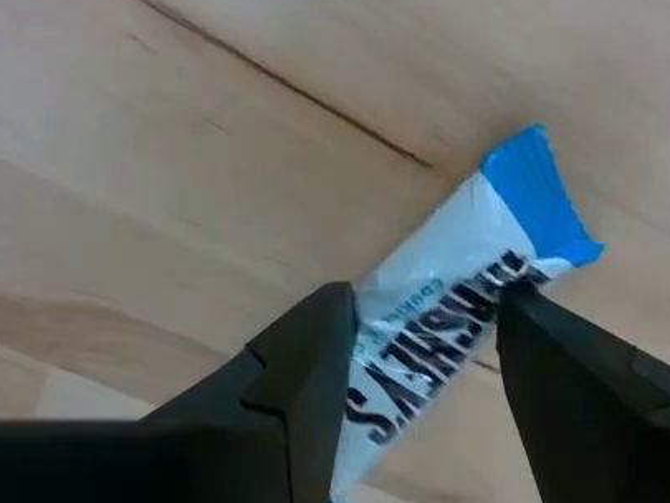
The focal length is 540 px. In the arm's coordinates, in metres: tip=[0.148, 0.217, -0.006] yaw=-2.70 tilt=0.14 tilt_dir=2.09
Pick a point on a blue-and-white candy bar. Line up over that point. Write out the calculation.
Blue-and-white candy bar: at (462, 297)
Going straight down, the gripper lands at: (436, 310)
Gap right in the image ≈ 0.003 m
Gap up in the image ≈ 0.009 m
Image right, in the arm's axes = (cos(yaw), sin(yaw)) = (cos(-2.70), sin(-2.70)) = (-0.904, -0.427)
Image up, in the arm's axes = (-sin(yaw), cos(yaw)) = (0.427, -0.904)
Move = gap right · image right + gap up · image up = 0.003 · (-0.904, -0.427) + 0.009 · (0.427, -0.904) = (0.001, -0.009) m
Goal = tip + move = (0.148, 0.217) + (0.001, -0.009) = (0.149, 0.208) m
Distance to move = √(0.001² + (-0.009)²) = 0.009 m
Already lined up (within 0.02 m)? 0.009 < 0.02, so yes
